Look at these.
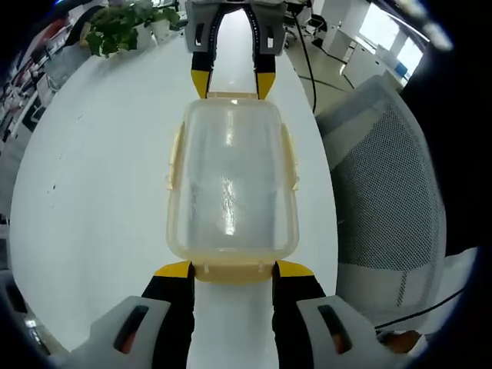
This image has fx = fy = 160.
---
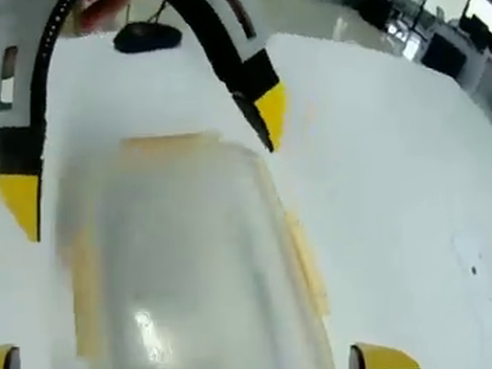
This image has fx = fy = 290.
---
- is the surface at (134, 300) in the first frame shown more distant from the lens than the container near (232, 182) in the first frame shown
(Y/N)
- N.
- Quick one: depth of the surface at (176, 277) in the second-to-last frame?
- Roughly 0.077m from the viewpoint.
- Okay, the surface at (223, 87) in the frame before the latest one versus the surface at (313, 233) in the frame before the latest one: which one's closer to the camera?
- The surface at (313, 233) in the frame before the latest one is nearer the lens.
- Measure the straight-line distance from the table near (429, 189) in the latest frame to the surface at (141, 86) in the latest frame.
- 0.388m or so.
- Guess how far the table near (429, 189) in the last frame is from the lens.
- The camera is 0.341m from the table near (429, 189) in the last frame.
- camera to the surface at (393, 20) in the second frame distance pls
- Roughly 3.769m from the viewpoint.
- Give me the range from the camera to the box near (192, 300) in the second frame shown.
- About 0.187m from the camera.
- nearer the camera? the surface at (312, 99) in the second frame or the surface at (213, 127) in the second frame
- Should be the surface at (213, 127) in the second frame.
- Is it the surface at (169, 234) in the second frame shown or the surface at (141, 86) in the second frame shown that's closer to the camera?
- The surface at (169, 234) in the second frame shown is closer to the camera.
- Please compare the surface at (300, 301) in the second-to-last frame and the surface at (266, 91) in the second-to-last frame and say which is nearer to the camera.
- The surface at (300, 301) in the second-to-last frame sits closer.
